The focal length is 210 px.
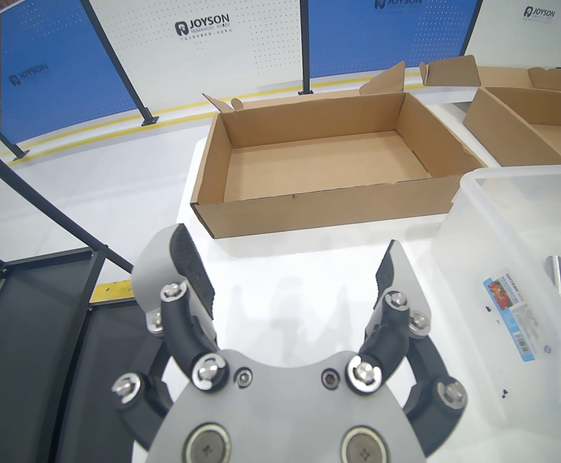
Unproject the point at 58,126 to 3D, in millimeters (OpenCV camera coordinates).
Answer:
(-1762, -860, 1542)

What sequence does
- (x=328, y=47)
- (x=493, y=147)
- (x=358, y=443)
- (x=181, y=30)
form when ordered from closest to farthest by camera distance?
1. (x=358, y=443)
2. (x=493, y=147)
3. (x=181, y=30)
4. (x=328, y=47)

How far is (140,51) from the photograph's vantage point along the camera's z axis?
1.343m

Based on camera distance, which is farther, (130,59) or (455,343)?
(130,59)

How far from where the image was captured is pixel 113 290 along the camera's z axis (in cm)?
80.7

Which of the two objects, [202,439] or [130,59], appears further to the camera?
[130,59]

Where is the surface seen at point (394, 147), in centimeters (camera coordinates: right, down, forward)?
(19.6, -14.3, 34.7)

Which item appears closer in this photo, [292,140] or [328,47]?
[292,140]

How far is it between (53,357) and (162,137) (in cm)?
150.6

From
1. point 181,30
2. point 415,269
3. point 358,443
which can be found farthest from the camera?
point 181,30

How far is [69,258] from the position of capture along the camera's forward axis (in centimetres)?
52.6

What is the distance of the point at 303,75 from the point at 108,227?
5.889ft

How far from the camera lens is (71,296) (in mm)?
468

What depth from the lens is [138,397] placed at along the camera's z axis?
63mm

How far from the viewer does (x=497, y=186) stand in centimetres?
16.8

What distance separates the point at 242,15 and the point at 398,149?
1.710 m

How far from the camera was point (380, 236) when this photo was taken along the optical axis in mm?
253

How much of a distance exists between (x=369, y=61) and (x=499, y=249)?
221.5cm

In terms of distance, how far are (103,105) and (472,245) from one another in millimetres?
2250

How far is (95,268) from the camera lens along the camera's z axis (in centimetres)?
50.7

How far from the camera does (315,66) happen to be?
1.670 metres

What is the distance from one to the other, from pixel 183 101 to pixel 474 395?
2152mm

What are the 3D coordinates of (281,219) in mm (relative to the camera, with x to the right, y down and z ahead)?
(4, -16, 244)
